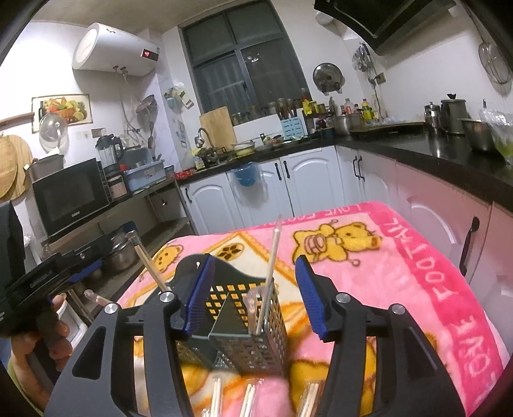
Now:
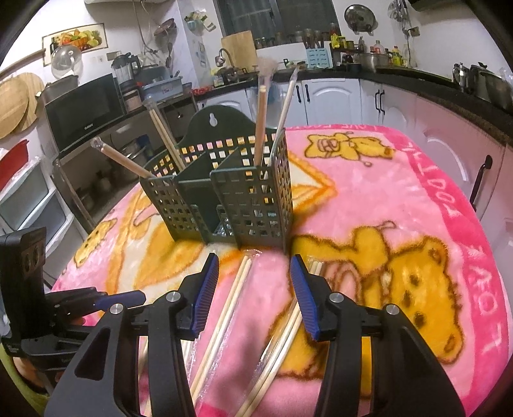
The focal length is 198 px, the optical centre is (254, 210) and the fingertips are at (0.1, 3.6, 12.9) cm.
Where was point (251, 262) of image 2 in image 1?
[255, 388]
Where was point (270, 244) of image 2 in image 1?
[270, 372]
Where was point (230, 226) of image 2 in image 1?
[230, 361]
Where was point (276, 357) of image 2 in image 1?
out of view
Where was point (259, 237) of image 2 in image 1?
[259, 369]
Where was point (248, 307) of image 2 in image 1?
out of view
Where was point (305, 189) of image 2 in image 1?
[297, 307]
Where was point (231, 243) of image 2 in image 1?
[234, 372]
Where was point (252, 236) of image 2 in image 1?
[253, 369]
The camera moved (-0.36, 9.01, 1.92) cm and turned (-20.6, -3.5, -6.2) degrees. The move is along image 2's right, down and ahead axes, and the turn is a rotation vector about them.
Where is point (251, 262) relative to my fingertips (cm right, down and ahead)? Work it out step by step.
In image 1: (255, 388)
Lens distortion: too large to triangulate
Depth by eye ≈ 22.3 cm
Right of the camera = (x - centre x) * depth / focal length = (251 - 254) * 22.3 / 198 = -0.3 cm
Down from the camera = (y - centre y) * depth / focal length = (262 - 210) * 22.3 / 198 = 5.9 cm
From the fingertips = (right, down, depth) - fingertips = (-0.3, 5.9, 22.3) - (0.1, 3.6, 12.9) = (-0.4, 2.3, 9.4) cm
Is that point where the fingertips would close? no
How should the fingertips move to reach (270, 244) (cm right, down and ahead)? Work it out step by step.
In image 1: (270, 372)
Lens distortion: too large to triangulate
Depth by eye ≈ 22.9 cm
Right of the camera = (x - centre x) * depth / focal length = (270 - 254) * 22.9 / 198 = 1.9 cm
Down from the camera = (y - centre y) * depth / focal length = (244 - 210) * 22.9 / 198 = 3.9 cm
From the fingertips = (right, down, depth) - fingertips = (1.9, 3.9, 22.9) - (0.1, 3.6, 12.9) = (1.8, 0.3, 10.0) cm
Is that point where the fingertips would close? no
